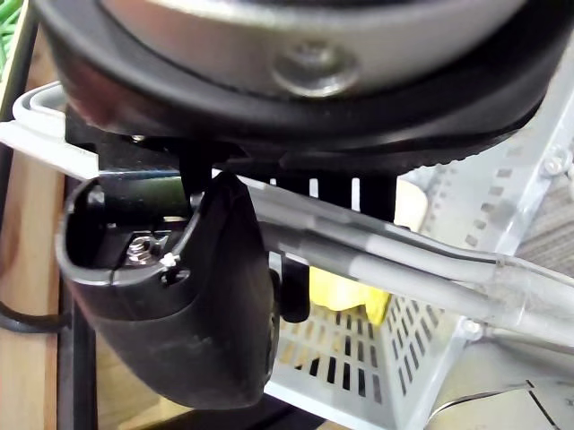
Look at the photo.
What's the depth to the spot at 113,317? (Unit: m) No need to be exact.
0.05
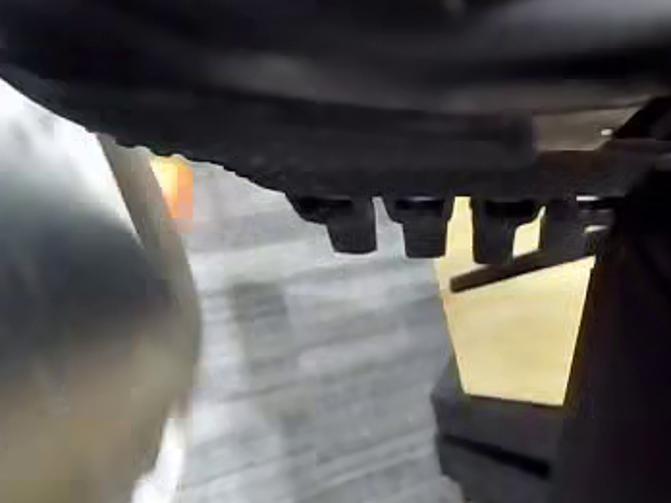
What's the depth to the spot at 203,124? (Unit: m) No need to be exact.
0.06
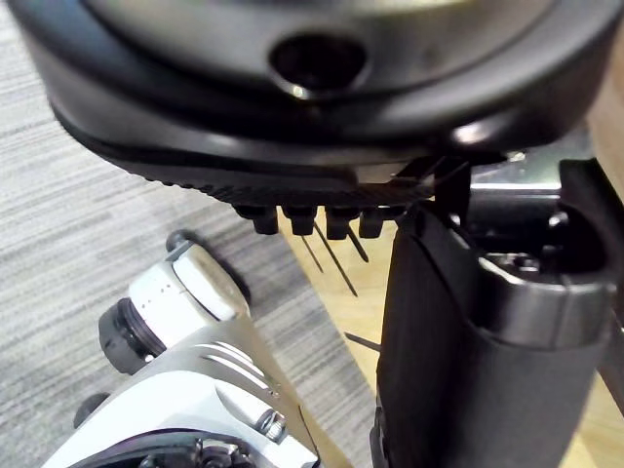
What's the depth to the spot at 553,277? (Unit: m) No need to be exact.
0.04
